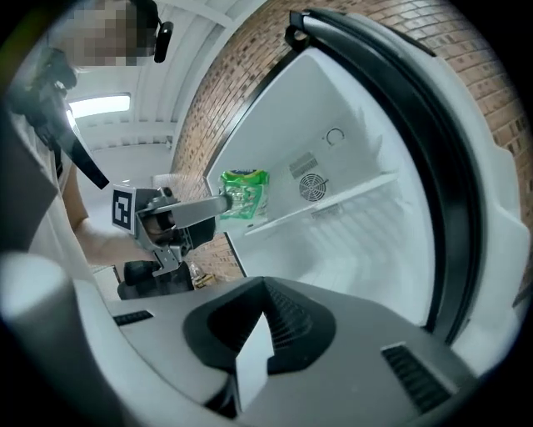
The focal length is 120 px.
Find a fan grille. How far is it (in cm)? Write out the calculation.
Position in the image: (311, 184)
Opposite edges: (299, 187), (326, 187)
Span in pixels = 326 − 299 = 27 px
True span ≈ 7.7 cm
Depth = focal length × true span / span in pixels = 120 × 7.7 / 27 = 34.2 cm
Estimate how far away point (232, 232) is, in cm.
33.7
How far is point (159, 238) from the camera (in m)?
0.140
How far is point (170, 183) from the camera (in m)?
1.909
